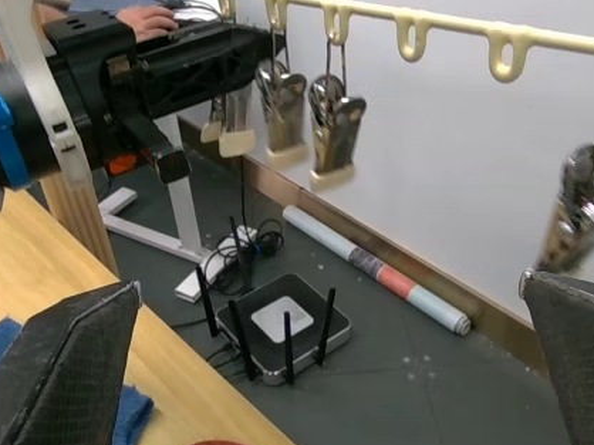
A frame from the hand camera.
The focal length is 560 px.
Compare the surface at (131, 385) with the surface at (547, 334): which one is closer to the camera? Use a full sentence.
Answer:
In the comparison between the surface at (131, 385) and the surface at (547, 334), the closer to the camera is the surface at (547, 334).
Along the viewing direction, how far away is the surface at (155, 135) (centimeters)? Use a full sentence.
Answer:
The photo places the surface at (155, 135) at a depth of 22.1 centimeters.
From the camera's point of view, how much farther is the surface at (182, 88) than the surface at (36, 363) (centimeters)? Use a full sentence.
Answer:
The surface at (182, 88) is more remote from the camera than the surface at (36, 363) by 17.4 centimeters.
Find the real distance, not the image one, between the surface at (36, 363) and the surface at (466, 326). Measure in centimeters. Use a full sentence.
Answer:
Measured in 3D, the distance from the surface at (36, 363) to the surface at (466, 326) is 118.2 centimeters.
